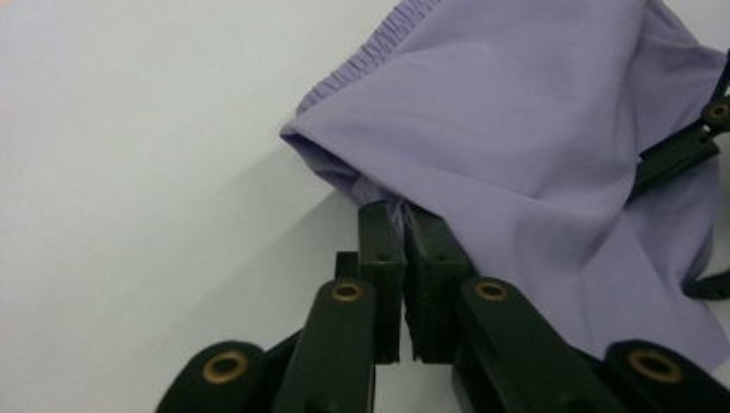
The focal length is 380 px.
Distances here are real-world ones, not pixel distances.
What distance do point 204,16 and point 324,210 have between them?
16.8cm

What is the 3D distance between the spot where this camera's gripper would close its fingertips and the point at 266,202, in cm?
9.0

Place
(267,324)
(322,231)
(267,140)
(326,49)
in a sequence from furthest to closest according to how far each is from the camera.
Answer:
(326,49) → (267,140) → (322,231) → (267,324)

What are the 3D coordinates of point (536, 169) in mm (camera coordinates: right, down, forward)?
(50, -11, 108)

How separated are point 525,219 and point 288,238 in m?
0.108

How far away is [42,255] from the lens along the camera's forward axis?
16.8 cm

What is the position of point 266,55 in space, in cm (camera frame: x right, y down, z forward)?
(-6.1, -9.3, 22.9)

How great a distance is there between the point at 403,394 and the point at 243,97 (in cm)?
17.4

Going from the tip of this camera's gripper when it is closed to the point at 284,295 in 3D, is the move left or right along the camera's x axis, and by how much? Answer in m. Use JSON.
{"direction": "left", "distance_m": 0.044}

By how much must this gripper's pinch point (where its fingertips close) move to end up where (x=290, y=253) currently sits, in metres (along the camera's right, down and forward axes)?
(-0.044, 0.014, 0.057)

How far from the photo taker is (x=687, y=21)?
250 mm

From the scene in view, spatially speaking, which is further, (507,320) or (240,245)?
(240,245)

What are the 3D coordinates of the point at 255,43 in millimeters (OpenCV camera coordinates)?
(-69, -103, 234)

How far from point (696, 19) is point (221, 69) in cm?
31.5

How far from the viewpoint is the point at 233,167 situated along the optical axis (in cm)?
19.1

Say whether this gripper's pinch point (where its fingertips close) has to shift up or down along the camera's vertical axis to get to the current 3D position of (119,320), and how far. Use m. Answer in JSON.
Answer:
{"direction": "down", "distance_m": 0.041}

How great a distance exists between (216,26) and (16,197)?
147 millimetres

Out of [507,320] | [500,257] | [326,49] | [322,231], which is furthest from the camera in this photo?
[326,49]

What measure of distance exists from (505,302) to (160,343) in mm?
143

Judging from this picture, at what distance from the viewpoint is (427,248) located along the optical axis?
8.2cm

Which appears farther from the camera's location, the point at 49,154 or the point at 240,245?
the point at 49,154

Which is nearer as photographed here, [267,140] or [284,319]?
[284,319]

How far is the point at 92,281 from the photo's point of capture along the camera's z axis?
0.163 m

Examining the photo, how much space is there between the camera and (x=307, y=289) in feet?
0.534

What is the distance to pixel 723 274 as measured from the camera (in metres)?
0.139

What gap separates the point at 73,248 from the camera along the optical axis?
0.557 ft

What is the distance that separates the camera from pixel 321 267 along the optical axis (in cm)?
16.7
